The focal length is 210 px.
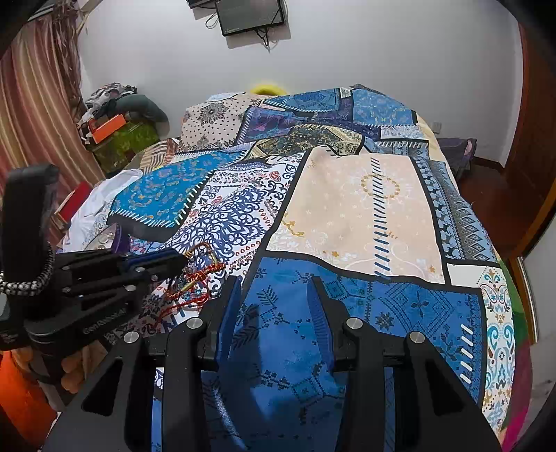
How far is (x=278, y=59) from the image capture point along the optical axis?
1058mm

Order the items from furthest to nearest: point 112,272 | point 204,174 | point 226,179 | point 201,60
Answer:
1. point 201,60
2. point 204,174
3. point 226,179
4. point 112,272

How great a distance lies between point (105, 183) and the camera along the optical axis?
2.631 ft

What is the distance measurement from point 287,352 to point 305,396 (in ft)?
0.097

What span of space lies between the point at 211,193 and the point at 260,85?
1.296m

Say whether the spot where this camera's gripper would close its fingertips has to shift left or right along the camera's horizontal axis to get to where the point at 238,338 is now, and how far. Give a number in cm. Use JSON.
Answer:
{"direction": "left", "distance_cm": 2.1}

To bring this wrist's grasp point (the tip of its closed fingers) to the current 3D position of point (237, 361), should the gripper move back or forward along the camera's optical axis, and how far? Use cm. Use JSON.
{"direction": "back", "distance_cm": 2.4}

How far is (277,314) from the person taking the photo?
0.129 meters

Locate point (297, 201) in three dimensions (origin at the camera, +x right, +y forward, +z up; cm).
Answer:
(2.8, 22.7, 3.0)

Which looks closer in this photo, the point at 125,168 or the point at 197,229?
the point at 197,229

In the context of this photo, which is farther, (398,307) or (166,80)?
(166,80)

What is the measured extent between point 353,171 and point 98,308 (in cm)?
31.0

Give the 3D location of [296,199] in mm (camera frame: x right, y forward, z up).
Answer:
(27, 228, 33)

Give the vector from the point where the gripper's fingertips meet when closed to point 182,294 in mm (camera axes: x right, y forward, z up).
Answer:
(-76, 36, -18)

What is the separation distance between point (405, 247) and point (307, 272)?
0.326 ft

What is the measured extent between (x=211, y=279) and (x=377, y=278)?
135 millimetres

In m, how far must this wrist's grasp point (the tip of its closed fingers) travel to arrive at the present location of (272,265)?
0.039

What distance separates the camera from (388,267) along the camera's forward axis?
0.158m

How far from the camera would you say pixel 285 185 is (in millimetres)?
244

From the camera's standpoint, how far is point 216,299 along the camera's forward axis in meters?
0.093

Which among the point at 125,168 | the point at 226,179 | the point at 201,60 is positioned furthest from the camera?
the point at 201,60

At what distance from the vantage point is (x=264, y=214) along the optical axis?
220 mm

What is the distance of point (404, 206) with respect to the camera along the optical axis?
0.211m

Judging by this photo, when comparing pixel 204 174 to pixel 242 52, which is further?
pixel 242 52

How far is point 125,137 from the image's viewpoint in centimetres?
124.1

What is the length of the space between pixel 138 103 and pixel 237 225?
1.688m

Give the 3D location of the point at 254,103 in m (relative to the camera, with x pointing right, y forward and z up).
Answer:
(-0.056, 0.624, 0.418)
